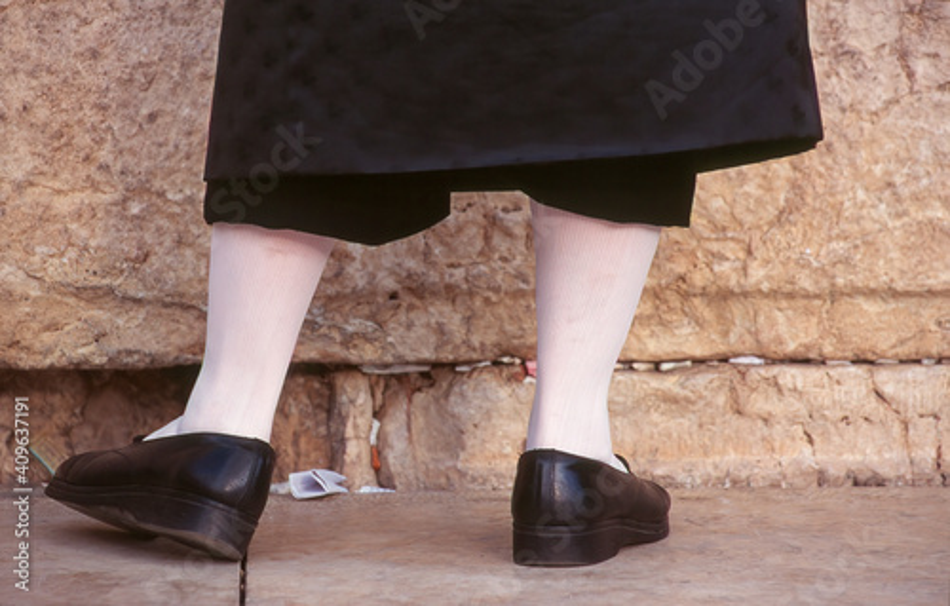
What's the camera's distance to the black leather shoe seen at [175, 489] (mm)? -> 1759
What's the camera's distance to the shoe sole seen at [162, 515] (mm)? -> 1759
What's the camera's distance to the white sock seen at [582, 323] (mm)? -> 1823
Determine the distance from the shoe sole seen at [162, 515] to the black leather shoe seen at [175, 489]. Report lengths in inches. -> 1.2
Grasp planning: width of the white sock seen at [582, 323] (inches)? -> 4.0
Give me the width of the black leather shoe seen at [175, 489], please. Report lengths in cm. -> 11.0
